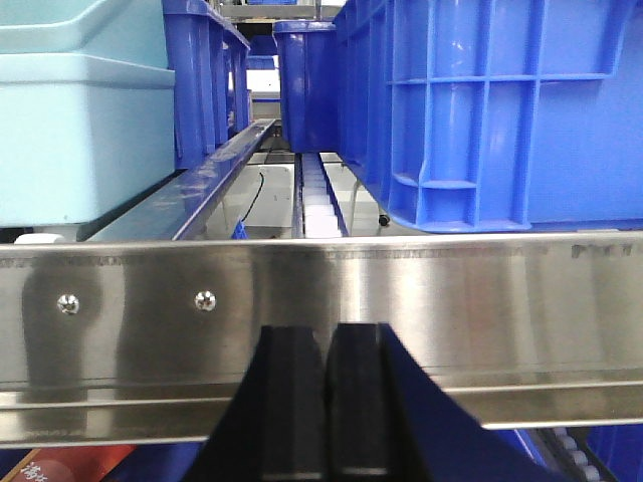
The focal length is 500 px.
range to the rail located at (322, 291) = 0.215 m
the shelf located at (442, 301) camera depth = 0.218 m
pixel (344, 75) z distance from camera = 0.578 m
